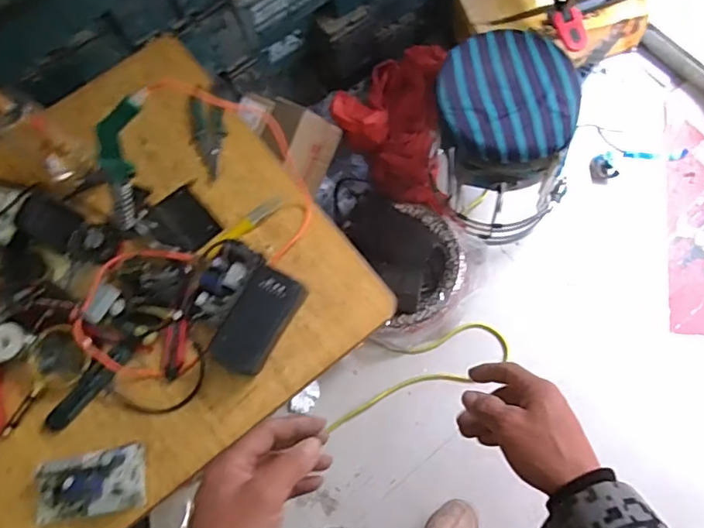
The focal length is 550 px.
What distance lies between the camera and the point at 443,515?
3.947ft

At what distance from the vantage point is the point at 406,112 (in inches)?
56.69

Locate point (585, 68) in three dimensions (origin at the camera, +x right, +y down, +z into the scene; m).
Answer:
(0.578, -0.482, 1.290)

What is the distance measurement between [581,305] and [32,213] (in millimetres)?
1187

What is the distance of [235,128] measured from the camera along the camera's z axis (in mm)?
963

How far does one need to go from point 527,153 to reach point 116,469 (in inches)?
33.25

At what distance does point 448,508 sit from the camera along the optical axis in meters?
1.209

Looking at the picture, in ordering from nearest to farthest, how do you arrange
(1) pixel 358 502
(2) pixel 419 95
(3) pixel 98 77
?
(3) pixel 98 77, (1) pixel 358 502, (2) pixel 419 95

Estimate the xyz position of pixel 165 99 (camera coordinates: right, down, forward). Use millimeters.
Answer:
(-314, -285, 1017)

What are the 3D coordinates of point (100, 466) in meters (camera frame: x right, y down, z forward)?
(-0.338, 0.279, 0.814)

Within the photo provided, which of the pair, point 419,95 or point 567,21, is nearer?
point 567,21

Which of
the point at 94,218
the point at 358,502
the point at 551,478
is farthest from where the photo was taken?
the point at 358,502

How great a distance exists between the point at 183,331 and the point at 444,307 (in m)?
0.654

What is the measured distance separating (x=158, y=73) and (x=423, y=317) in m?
0.744

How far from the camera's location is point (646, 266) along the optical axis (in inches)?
51.71

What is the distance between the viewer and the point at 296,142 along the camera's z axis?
127.3 centimetres

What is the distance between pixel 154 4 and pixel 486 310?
3.308ft

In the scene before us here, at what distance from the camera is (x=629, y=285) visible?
1326 mm

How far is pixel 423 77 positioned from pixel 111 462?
1081mm

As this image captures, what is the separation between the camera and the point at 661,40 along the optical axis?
4.749ft

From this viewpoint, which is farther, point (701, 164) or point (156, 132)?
point (701, 164)

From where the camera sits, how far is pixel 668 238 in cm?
131.1

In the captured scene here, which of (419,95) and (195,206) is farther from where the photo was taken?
(419,95)
